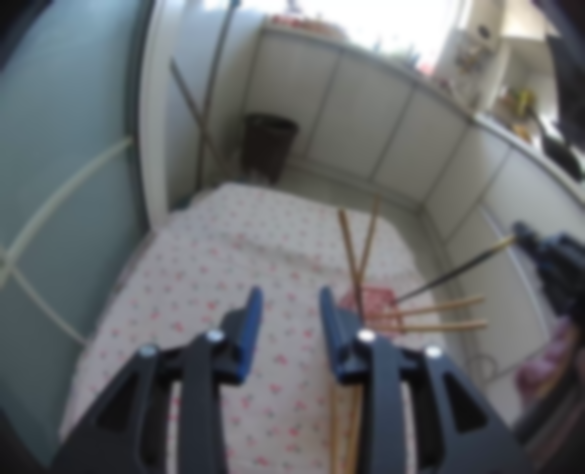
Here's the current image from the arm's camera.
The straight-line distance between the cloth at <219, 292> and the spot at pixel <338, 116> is 104.2 cm.
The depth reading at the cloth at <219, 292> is 33.5 cm.
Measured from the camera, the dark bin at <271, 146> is 90.0 cm away.
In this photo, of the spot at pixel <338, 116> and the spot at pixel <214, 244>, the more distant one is the spot at pixel <338, 116>.
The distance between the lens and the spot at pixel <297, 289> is 38.1 cm.
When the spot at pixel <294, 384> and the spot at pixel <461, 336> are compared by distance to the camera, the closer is the spot at pixel <294, 384>.
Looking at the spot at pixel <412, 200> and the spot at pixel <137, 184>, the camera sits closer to the spot at pixel <137, 184>.
